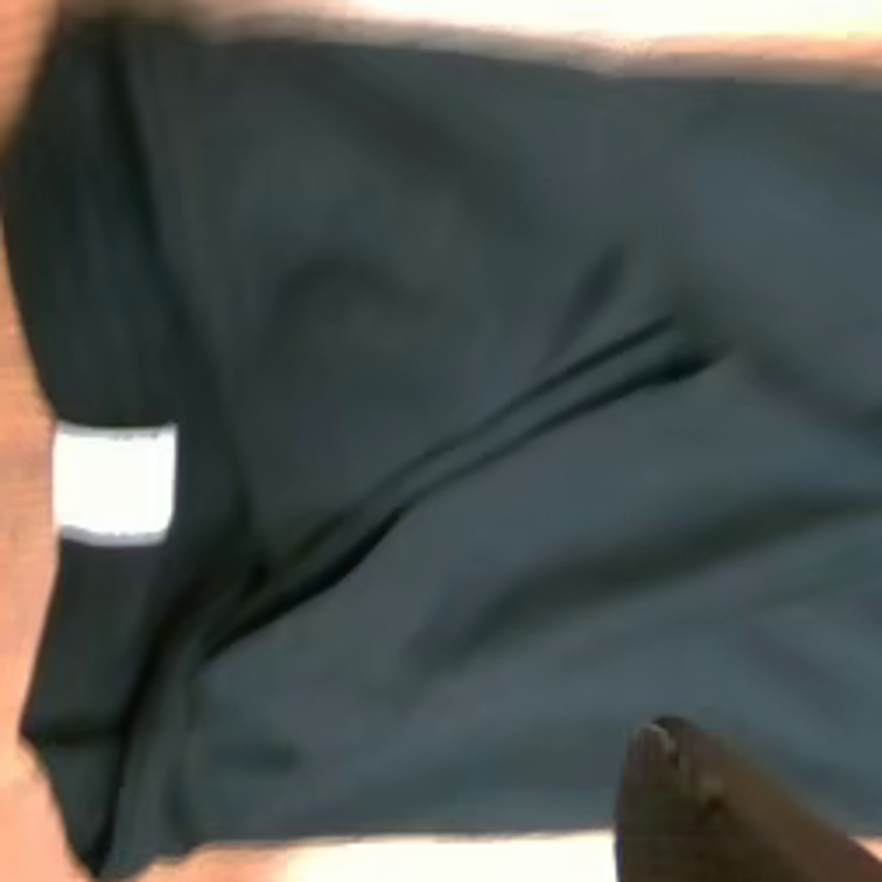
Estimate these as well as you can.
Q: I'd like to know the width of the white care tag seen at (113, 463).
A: For the white care tag seen at (113, 463), the width is 1.3 in.
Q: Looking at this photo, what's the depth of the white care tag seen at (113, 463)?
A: The estimated depth of the white care tag seen at (113, 463) from the camera is 12.0 in.
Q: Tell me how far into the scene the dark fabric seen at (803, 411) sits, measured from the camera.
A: The camera sees the dark fabric seen at (803, 411) at a depth of 12.2 in.
